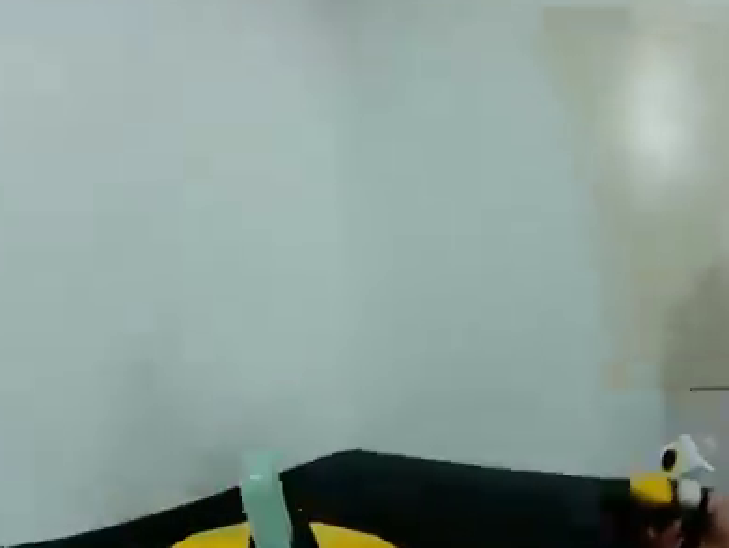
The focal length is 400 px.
Tell me: the point at (239,86) or the point at (118,179), which is nearer the camera? Format: JSON
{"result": "point at (118,179)"}
What's the straight distance from the point at (239,86) over to the point at (17,448) (centimeters)? No need to be exact. Format: JSON
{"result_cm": 68}
Q: distance between the point at (528,453) and the point at (118,179) (centimeters)? No need to be exact. Format: JSON
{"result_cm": 80}
the point at (472,40) or the point at (17,448) nearer to camera
Format: JSON
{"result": "point at (17,448)"}
please estimate depth for the point at (528,453)
Give it in centimeters. No need to be exact. Format: JSON
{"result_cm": 63}
Estimate how far from the lens the point at (513,235) is. Give it in centimeters. No need to be exact. Format: JSON
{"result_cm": 70}
At what distance from the camera does the point at (534,179) appear (centimeters)? No need to be exact. Format: JSON
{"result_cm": 68}
For the log: distance between the point at (513,235) and the point at (472,40) (centimeters)? No need to be exact. Format: JSON
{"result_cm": 46}
